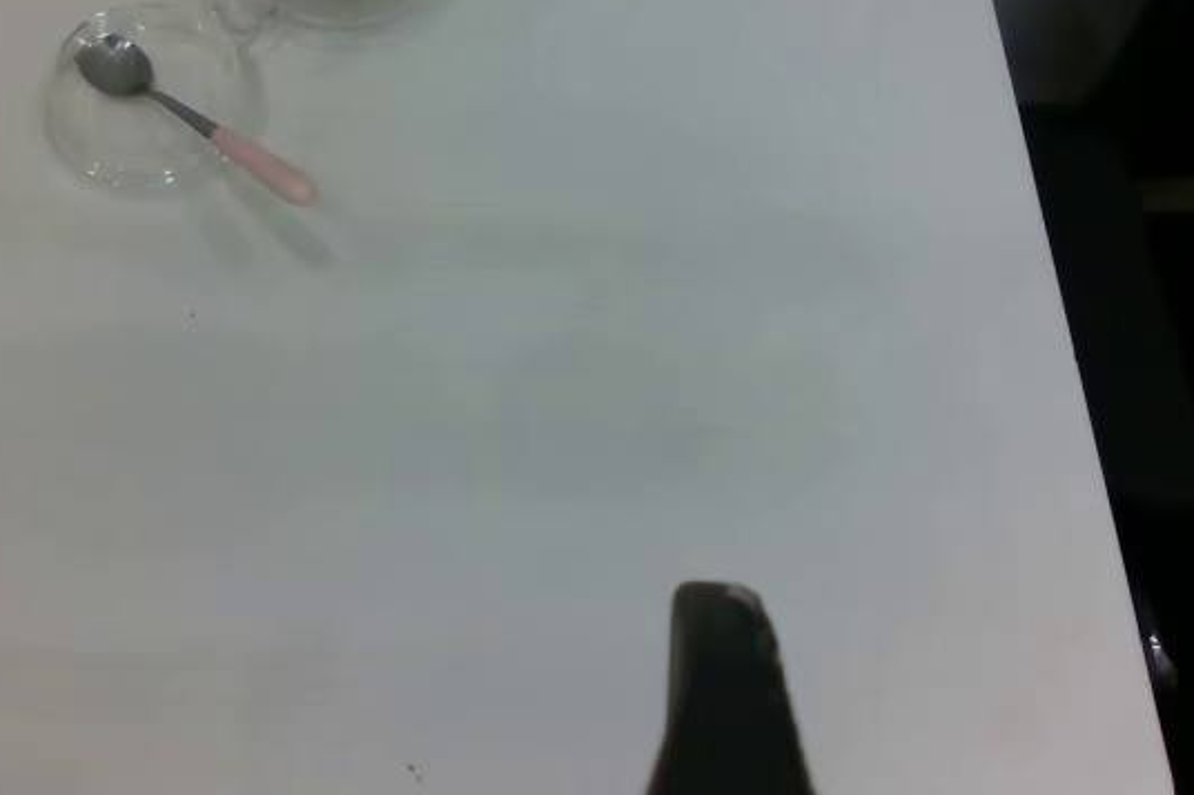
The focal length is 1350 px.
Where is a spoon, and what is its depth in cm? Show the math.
Position in the image: (112, 61)
Endpoints: (83, 47), (315, 184)
Size in the image = √((315 - 83)² + (184 - 47)²) = 269 px
Physical size ≈ 11.5 cm
Distance = focal length × physical size / size in the image = 1350 × 11.5 / 269 = 57.7 cm
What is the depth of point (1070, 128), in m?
0.912
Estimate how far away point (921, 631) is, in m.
0.465
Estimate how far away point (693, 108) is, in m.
0.567
